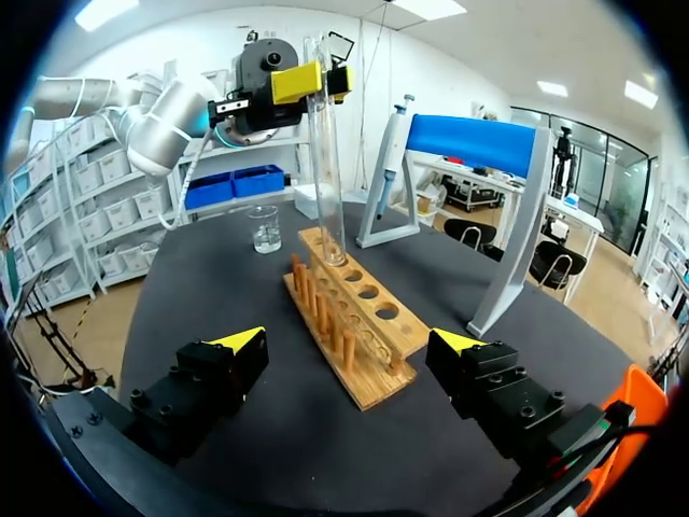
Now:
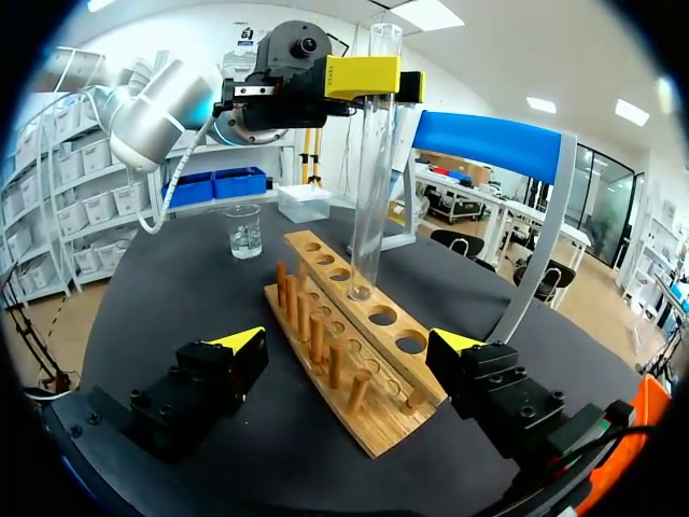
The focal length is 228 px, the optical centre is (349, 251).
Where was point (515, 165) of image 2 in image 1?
[492, 161]
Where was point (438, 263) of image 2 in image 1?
[441, 252]
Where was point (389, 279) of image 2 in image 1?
[390, 269]
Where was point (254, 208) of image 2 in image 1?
[272, 209]
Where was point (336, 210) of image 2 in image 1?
[348, 205]
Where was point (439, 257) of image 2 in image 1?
[442, 247]
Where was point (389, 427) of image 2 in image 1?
[375, 384]
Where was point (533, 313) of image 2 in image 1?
[526, 298]
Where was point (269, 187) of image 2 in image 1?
[287, 184]
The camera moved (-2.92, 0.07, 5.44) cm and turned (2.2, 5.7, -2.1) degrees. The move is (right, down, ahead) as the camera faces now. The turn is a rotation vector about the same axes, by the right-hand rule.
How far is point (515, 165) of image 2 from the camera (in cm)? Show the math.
Same point in image 1: (492, 161)
Lens distortion: too large to triangulate
Depth by eye ≈ 19.7 cm
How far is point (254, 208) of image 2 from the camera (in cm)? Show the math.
Same point in image 1: (272, 209)
Lens distortion: too large to triangulate
Depth by eye ≈ 37.4 cm
